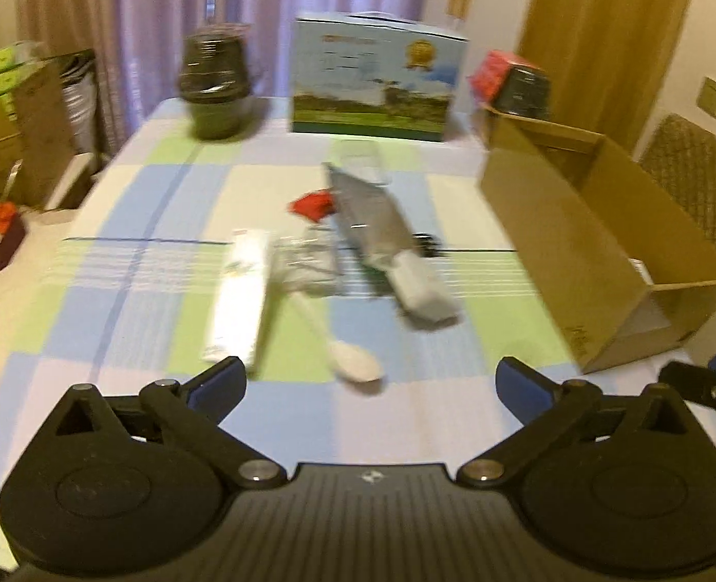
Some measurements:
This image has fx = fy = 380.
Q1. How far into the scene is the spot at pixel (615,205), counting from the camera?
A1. It's 49.6 cm away.

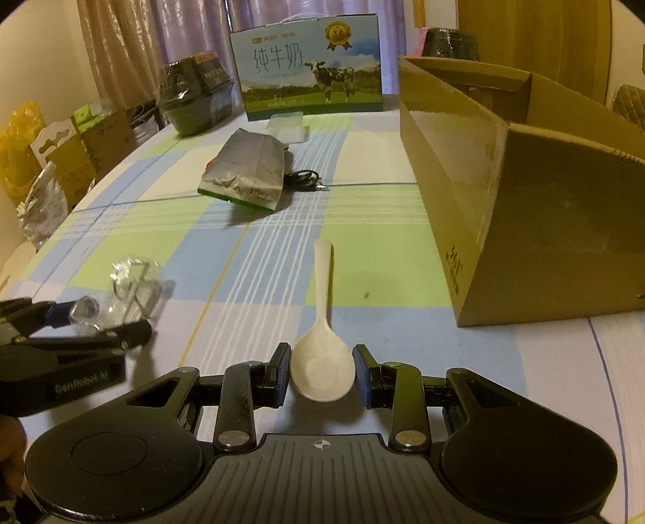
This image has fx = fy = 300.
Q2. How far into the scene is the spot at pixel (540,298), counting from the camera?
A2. It's 15.2 cm away.

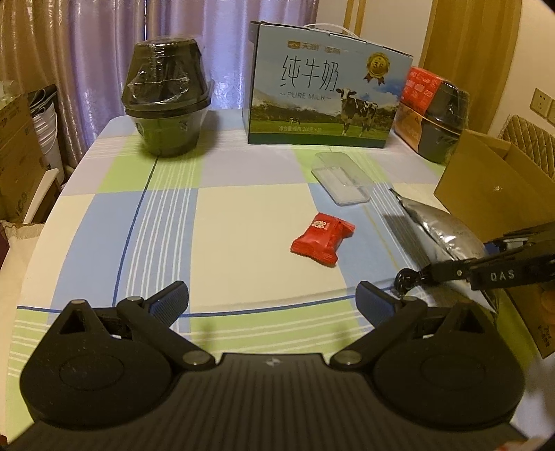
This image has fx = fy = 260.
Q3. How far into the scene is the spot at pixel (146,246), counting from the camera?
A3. It's 24.1 cm away.

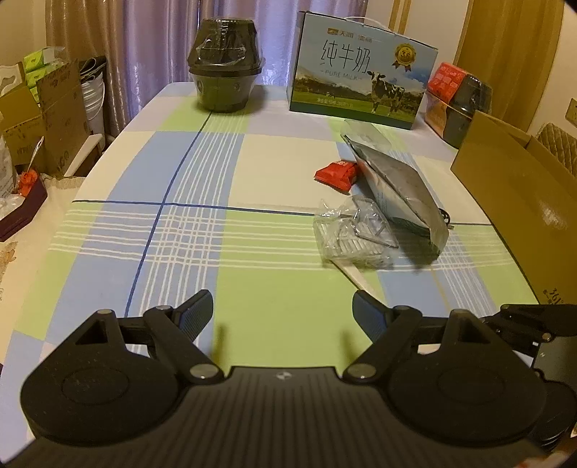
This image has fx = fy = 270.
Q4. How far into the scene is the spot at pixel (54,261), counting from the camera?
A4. It's 19.3 cm away.

